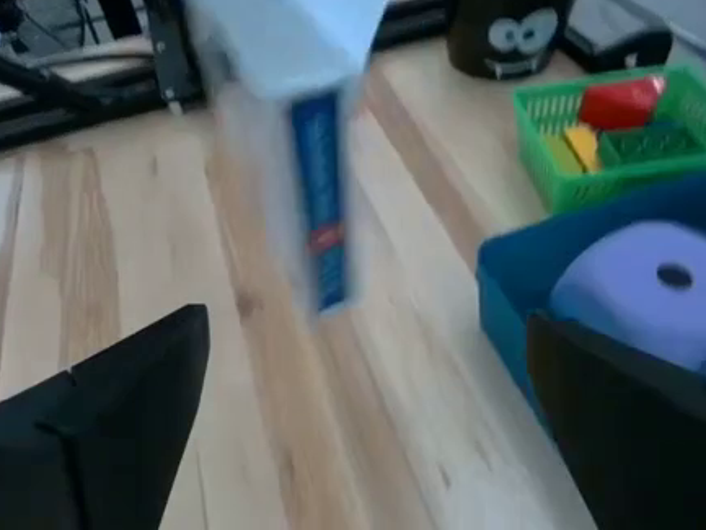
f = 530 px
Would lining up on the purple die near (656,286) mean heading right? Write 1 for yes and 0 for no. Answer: 1
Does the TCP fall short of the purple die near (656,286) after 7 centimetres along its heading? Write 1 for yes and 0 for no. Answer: 1
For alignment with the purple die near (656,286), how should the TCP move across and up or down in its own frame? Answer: 16.6 centimetres to the right / 6.4 centimetres down
